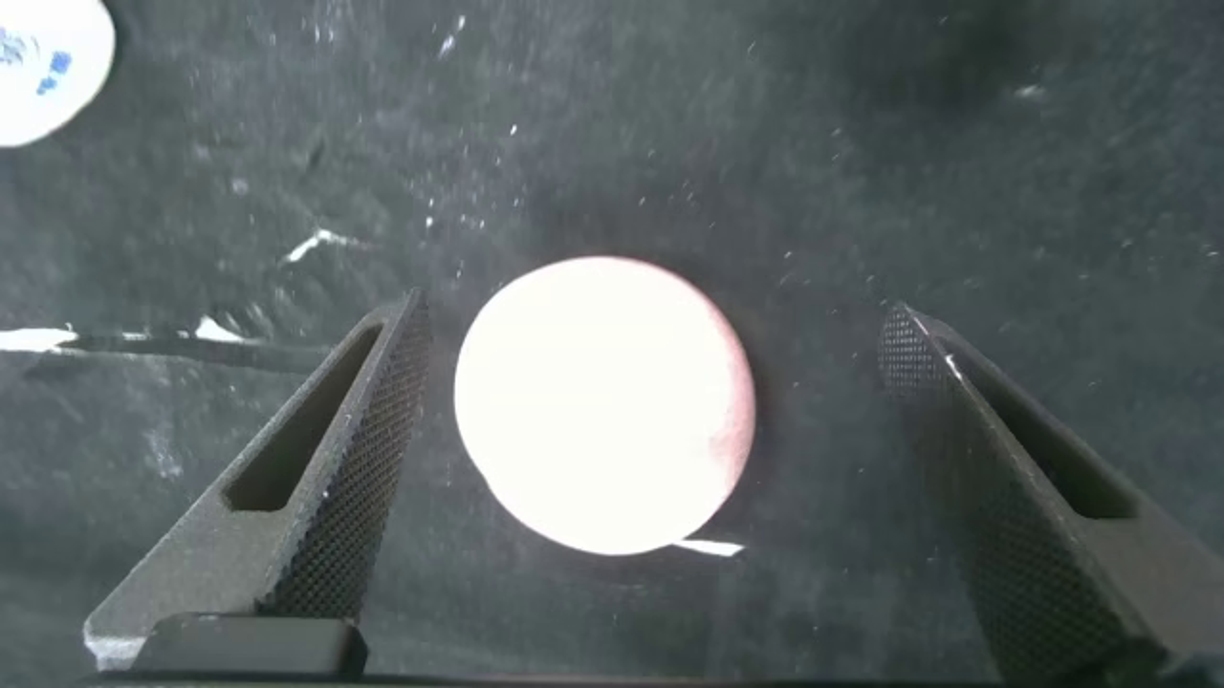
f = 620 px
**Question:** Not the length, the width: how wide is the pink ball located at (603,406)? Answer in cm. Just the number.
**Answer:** 6.3

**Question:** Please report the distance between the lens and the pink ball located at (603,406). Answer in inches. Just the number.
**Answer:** 4.8

